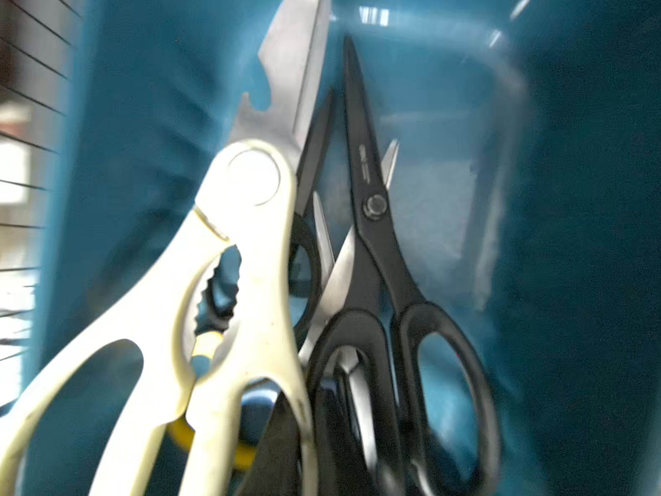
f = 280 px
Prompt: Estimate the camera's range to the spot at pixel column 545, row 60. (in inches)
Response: 4.5 inches

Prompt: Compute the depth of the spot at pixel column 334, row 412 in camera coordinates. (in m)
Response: 0.075 metres

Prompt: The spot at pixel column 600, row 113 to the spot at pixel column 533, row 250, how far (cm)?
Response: 4.6 centimetres

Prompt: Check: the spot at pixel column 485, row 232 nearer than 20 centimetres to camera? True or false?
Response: True

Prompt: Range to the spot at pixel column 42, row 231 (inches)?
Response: 3.0 inches

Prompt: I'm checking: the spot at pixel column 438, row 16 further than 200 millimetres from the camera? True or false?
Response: False

